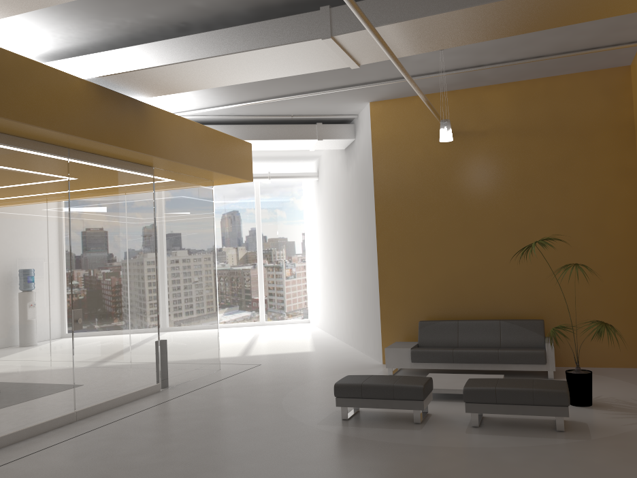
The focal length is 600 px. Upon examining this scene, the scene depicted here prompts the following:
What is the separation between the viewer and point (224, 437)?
6214 mm

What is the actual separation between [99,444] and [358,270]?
6.50 metres

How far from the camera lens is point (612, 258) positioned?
9084mm

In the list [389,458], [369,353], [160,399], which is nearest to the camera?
[389,458]

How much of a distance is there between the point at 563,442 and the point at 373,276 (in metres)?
5.38

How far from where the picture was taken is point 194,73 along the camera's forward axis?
7.04 meters

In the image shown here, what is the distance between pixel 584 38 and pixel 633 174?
7.77 feet

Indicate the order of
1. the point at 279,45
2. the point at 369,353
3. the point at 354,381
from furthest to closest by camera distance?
the point at 369,353, the point at 354,381, the point at 279,45

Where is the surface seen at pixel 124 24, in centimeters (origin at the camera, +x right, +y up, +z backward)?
(-217, 239, -671)

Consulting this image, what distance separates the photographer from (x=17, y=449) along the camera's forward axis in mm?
6090

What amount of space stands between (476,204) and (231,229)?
9677 mm

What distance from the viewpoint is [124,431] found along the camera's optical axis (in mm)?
6623

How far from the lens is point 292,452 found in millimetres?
5616

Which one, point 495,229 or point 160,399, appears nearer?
point 160,399

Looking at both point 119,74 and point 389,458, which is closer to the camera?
point 389,458

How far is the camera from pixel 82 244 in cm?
746

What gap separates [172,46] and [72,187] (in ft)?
7.04

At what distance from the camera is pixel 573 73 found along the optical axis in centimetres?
933

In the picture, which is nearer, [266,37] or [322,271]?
[266,37]

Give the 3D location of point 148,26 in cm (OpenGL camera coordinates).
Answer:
(-191, 240, -678)

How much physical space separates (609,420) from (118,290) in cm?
606

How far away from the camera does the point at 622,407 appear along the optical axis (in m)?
6.73

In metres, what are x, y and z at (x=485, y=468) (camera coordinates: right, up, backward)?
(1.37, -1.88, -4.98)
